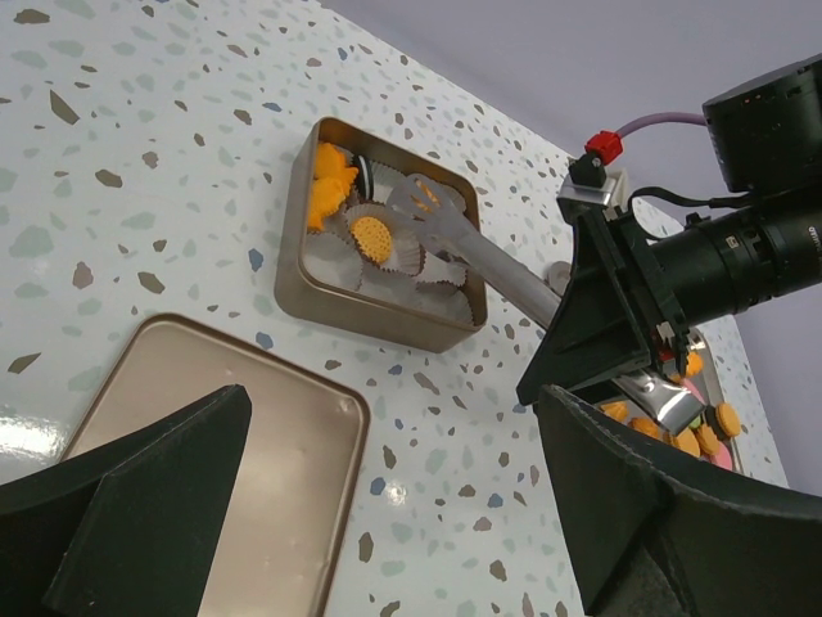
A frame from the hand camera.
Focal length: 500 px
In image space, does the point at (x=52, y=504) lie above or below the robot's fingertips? below
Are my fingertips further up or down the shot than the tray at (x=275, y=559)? up
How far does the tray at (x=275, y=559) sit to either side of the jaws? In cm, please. left: 8.8
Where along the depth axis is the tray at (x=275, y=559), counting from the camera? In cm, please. 33.2
